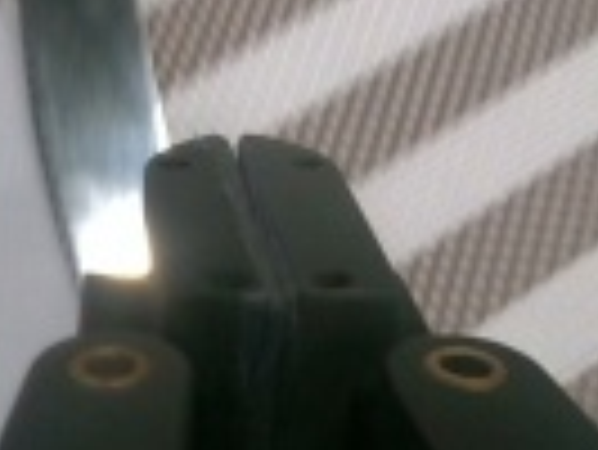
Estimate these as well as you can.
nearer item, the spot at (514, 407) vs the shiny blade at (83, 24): the spot at (514, 407)
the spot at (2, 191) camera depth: 11cm
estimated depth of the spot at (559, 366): 12cm
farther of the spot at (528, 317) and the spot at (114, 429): the spot at (528, 317)
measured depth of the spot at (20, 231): 11cm
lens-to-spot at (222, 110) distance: 12cm
